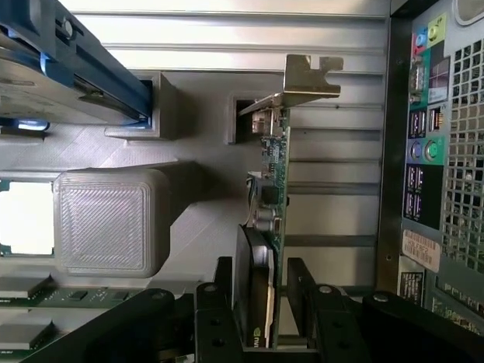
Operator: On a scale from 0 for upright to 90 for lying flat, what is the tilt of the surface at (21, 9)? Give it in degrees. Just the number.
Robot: 5
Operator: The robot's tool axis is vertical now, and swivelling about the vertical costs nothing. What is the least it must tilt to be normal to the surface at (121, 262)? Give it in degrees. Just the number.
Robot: 7
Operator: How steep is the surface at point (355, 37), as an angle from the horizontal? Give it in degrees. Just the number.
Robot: 0
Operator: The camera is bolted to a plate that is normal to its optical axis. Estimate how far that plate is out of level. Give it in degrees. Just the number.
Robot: 5
